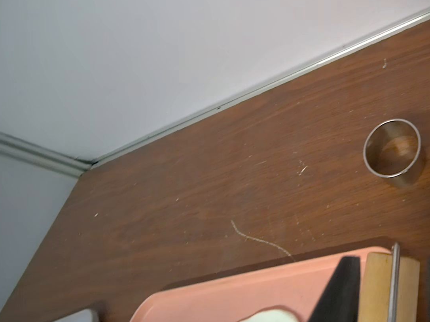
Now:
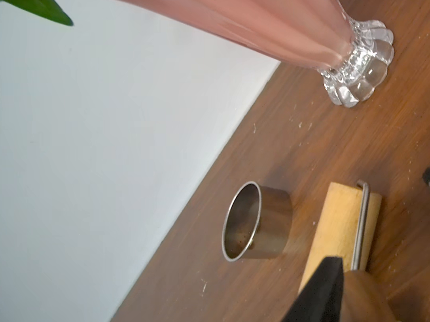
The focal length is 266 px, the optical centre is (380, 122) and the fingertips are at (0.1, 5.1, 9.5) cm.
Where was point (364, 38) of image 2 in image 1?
out of view
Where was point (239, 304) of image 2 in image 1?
[350, 204]
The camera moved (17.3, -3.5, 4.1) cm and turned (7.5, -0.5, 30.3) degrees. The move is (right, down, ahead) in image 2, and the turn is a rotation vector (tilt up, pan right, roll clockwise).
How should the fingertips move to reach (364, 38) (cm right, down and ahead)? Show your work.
Match in image 1: out of view, so can't triangulate
Depth by eye ≈ 25.1 cm
Right of the camera ≈ -1.6 cm
Down from the camera ≈ -7.4 cm
Offset = (right, down, depth) - fingertips = (-1.6, -7.4, 25.1) - (0.1, 5.1, 9.5) = (-1.7, -12.5, 15.6) cm
Between the fingers? no
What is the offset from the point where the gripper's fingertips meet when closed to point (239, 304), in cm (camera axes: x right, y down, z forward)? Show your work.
Match in image 1: (350, 204)
Lens distortion: small
With the camera's turn undone = (350, 204) rotated by (-7.5, 0.5, -30.3) degrees = (408, 246)
Disparity in x = 408 - 239 = 169 px
Pixels from centre = 408 - 380 = 28 px
Depth = (focal length * move right - pixels from centre * move ahead) / disparity = (266 * 17.3 - 28 * 4.1) / 169 = (4601.8 - 114.8) / 169 = 4487 / 169 = 26.6 cm
Right of the camera ≈ -14.3 cm
Down from the camera ≈ 17.1 cm
Offset = (right, down, depth) - fingertips = (-14.3, 17.1, 26.6) - (0.1, 5.1, 9.5) = (-14.4, 12.0, 17.1) cm
Between the fingers? no
